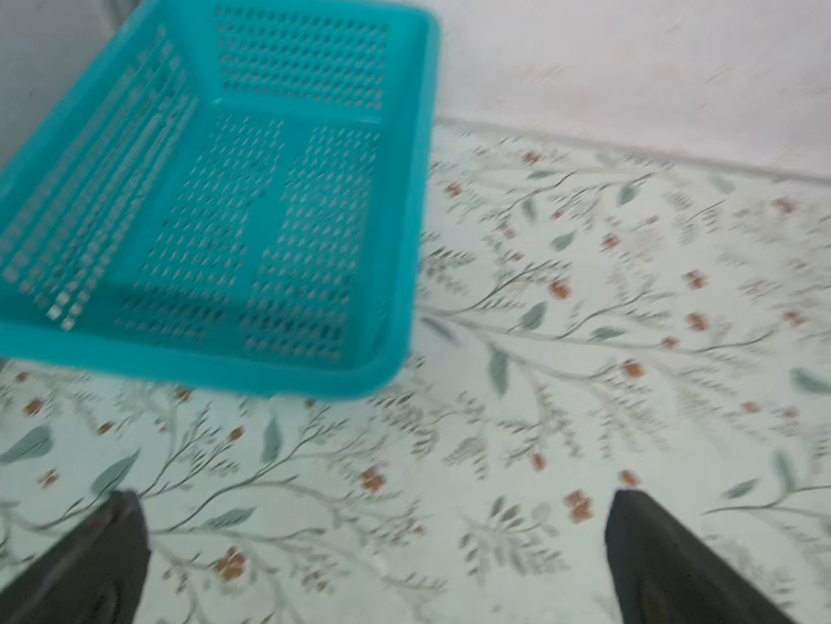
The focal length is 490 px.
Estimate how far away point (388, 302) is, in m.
0.26
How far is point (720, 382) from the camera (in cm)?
34.9
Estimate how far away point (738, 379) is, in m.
0.35
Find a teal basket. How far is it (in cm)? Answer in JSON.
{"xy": [189, 239], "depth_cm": 40.4}
